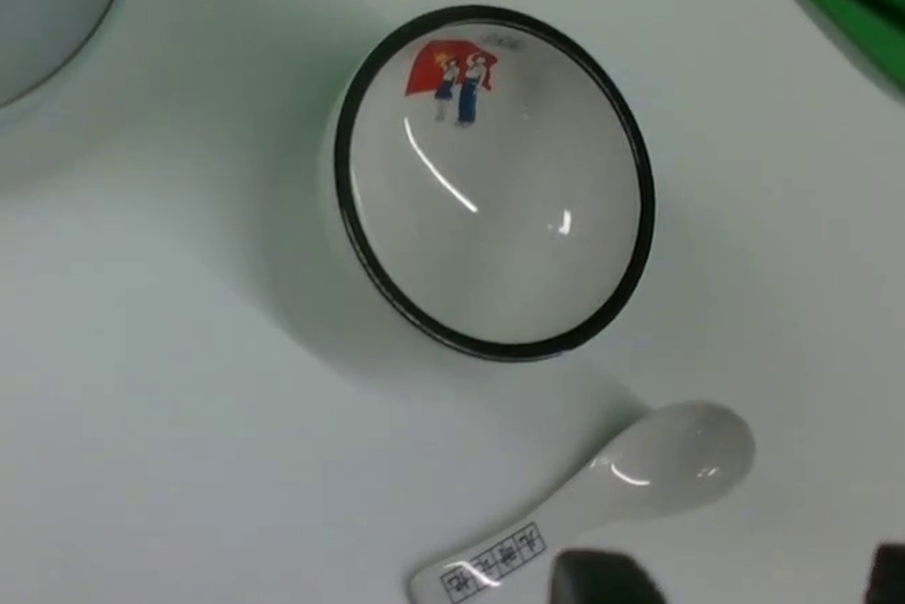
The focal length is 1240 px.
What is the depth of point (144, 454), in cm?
39.9
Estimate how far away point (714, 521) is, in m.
0.486
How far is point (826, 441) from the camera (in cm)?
51.6
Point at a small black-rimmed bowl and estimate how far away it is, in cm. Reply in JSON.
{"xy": [489, 191], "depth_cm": 43.6}
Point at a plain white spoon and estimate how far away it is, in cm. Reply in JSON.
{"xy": [666, 469], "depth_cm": 46.4}
